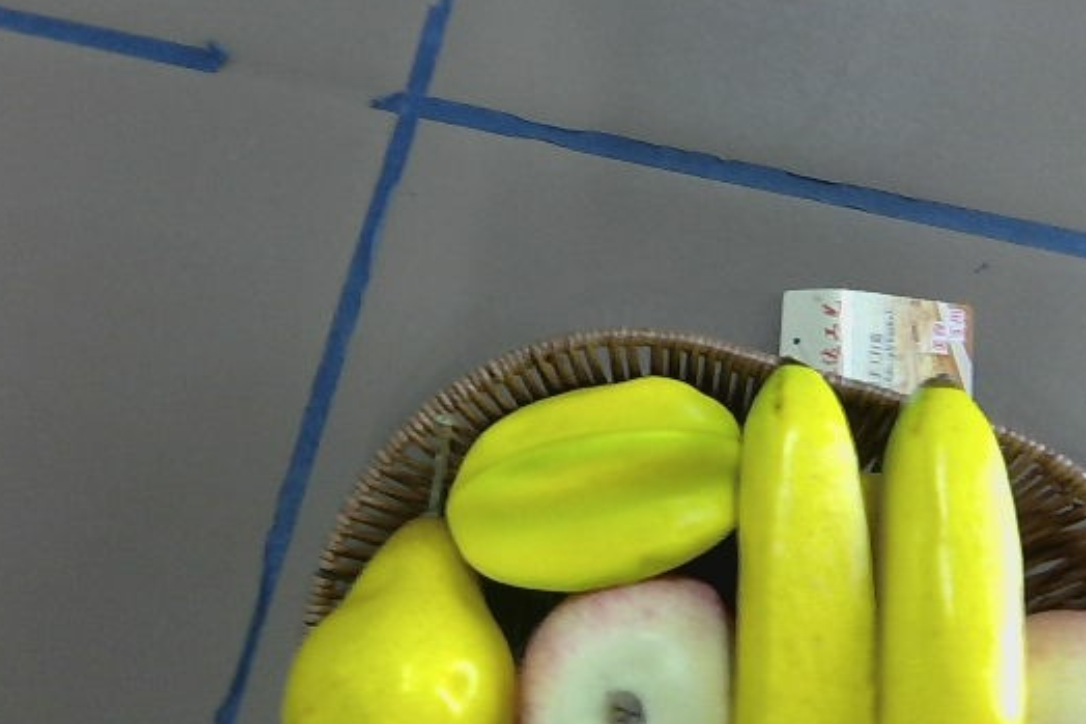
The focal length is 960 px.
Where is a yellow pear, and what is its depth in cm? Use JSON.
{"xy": [396, 718], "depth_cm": 28.0}
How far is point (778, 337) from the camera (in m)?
0.378
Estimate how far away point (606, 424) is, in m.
0.310
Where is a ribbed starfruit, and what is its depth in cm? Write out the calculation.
Location: (597, 486)
Edges: (446, 516), (737, 460)
Size in pixels = sqrt((737 - 446)**2 + (516 - 460)**2) = 296 px
Physical size ~ 9.8 cm
Distance from the camera = focal length * physical size / size in pixels = 960 * 9.8 / 296 = 31.8 cm
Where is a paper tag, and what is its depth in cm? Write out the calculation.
Location: (894, 341)
Edges: (783, 328), (970, 353)
Size in pixels = sqrt((970 - 783)**2 + (353 - 328)**2) = 189 px
Physical size ~ 7.1 cm
Distance from the camera = focal length * physical size / size in pixels = 960 * 7.1 / 189 = 36.1 cm
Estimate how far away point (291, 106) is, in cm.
41.3
